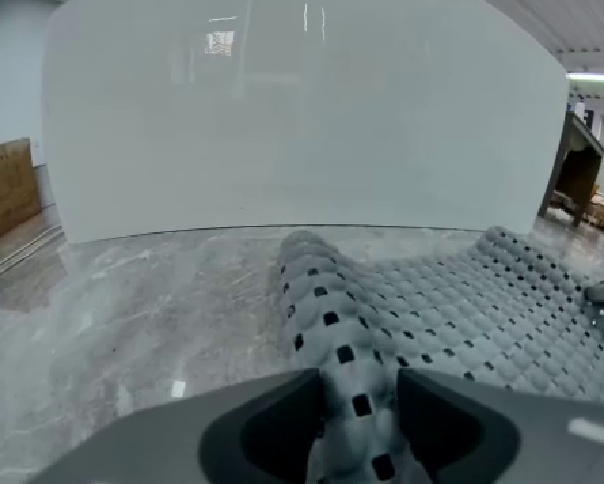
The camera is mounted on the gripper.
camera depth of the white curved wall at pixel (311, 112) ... 32.5 cm
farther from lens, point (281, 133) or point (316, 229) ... point (316, 229)
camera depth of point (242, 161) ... 36.8 cm
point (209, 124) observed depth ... 34.1 cm
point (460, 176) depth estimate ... 35.8 cm
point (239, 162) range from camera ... 36.9 cm
